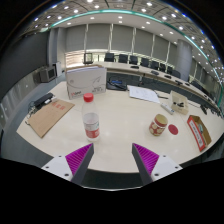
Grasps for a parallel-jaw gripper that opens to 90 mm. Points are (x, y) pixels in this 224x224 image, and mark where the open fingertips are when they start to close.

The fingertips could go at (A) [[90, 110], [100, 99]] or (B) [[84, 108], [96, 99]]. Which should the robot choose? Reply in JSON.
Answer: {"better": "B", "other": "slips"}

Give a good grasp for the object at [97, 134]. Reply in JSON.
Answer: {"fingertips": [[81, 105], [97, 104]]}

